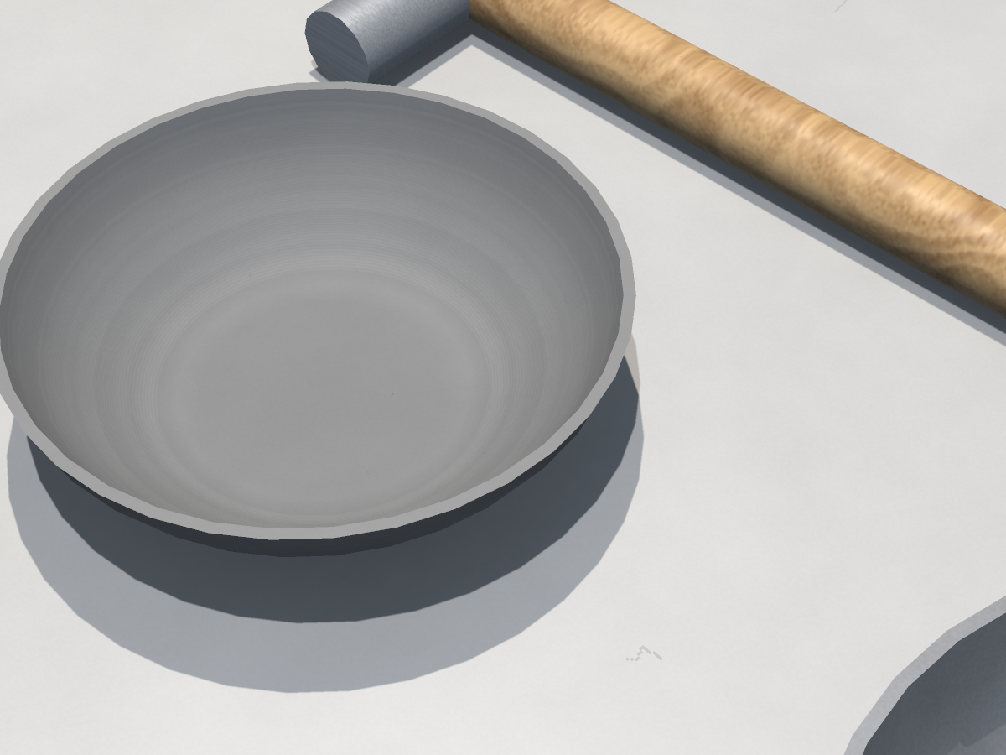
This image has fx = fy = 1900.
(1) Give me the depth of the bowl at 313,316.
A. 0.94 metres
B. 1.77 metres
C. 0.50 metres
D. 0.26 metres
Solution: C. 0.50 metres
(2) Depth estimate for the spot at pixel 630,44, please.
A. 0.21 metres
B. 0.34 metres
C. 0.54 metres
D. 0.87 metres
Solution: C. 0.54 metres
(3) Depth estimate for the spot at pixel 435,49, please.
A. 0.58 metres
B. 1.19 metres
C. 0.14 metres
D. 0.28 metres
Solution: A. 0.58 metres
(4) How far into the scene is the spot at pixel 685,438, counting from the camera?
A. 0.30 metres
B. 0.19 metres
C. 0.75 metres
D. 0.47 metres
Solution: D. 0.47 metres
